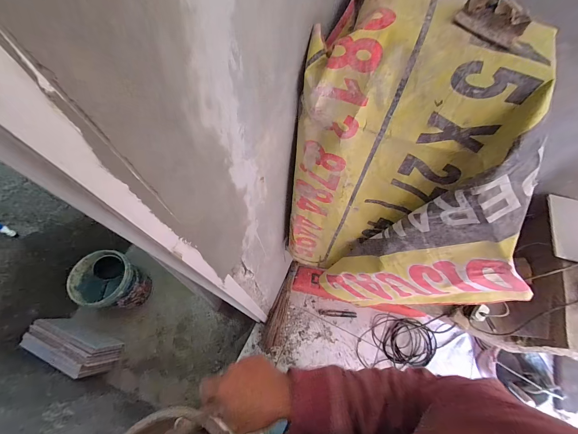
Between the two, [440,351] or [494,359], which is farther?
[440,351]

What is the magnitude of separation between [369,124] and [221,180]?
28.8 centimetres

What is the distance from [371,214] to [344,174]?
150mm

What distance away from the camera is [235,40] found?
284mm

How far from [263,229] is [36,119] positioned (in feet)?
1.78

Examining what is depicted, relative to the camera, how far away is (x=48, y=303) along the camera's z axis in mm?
1375

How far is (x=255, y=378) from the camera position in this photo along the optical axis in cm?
31.1

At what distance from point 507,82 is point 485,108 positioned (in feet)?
0.15

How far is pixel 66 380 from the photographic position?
1251 millimetres

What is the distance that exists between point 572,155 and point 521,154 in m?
0.68

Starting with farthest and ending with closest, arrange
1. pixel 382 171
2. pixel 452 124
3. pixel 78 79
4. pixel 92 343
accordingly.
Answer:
pixel 92 343 > pixel 382 171 > pixel 452 124 > pixel 78 79

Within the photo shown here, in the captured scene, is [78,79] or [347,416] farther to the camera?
[347,416]

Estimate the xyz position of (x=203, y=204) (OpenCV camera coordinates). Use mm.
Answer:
(-123, -18, 364)

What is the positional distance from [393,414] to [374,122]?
0.43 m

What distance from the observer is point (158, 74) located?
0.21m

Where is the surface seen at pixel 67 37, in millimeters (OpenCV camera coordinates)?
(-135, -109, 154)

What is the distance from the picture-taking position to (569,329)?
2.344 feet

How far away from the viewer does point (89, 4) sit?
0.16m

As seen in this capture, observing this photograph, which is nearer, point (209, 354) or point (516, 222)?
point (516, 222)

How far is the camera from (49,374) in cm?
123.9

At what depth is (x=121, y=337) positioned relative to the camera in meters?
1.54

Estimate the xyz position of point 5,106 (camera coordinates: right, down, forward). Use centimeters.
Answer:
(-15.9, -6.2, 14.1)

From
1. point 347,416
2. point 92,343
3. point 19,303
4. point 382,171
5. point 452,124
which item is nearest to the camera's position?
point 347,416
